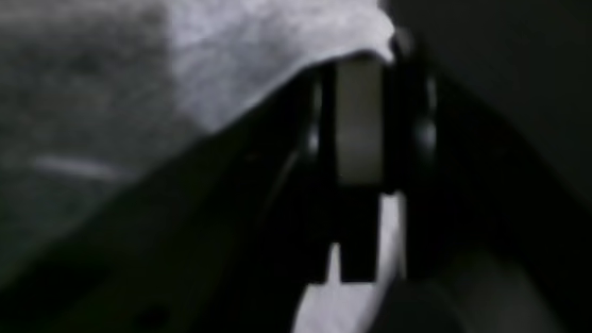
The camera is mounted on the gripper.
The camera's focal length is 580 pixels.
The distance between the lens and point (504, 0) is 32.9 centimetres.
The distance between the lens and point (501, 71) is 32.9 centimetres.
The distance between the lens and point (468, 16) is 31.2 centimetres.
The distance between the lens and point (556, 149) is 36.1 centimetres.
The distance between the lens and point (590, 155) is 38.4 centimetres.
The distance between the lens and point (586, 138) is 38.0 centimetres.
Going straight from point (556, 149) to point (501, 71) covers 7.2 centimetres.
